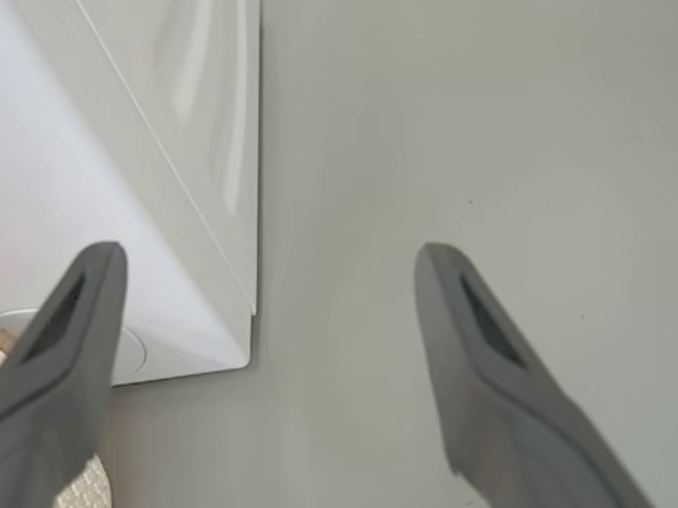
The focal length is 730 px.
Tell me the distance from the viewpoint to the point at 510,211. Answer in centimeters. -> The camera is 51.1 cm from the point at 510,211.
does the point at 359,470 exceed 110 cm in distance from the camera -> No
I need to know: is the point at 266,416 nearer the camera than the point at 365,91 is? -> Yes
What is the range offset of the point at 312,17 behind the point at 314,181? Answer in centimeters. -> The point at 312,17 is 10.9 cm farther back.
Camera distance of the point at 650,125? Answer in centimeters. -> Roughly 52.3 cm from the viewpoint.
